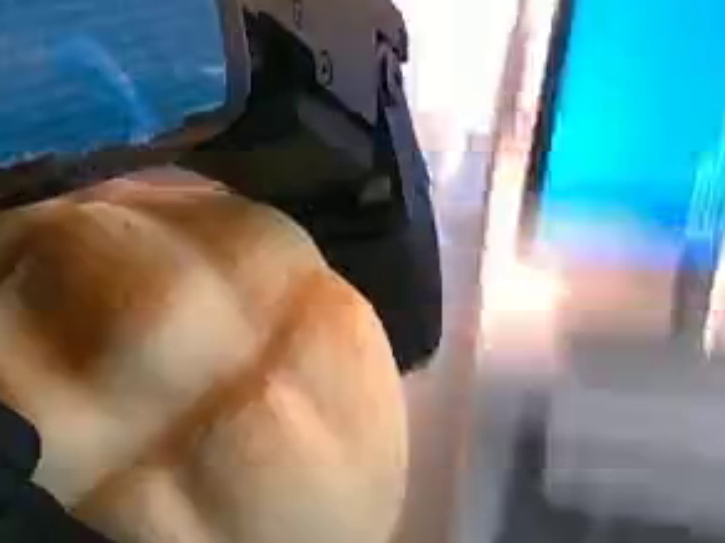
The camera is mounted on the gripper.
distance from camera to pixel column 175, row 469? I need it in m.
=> 0.117
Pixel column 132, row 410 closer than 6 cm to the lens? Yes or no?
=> no
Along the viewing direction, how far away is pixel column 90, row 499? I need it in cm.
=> 11.5
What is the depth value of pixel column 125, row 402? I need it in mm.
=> 117
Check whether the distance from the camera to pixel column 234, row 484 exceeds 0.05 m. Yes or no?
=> yes
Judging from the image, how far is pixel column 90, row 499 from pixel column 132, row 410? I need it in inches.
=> 0.5
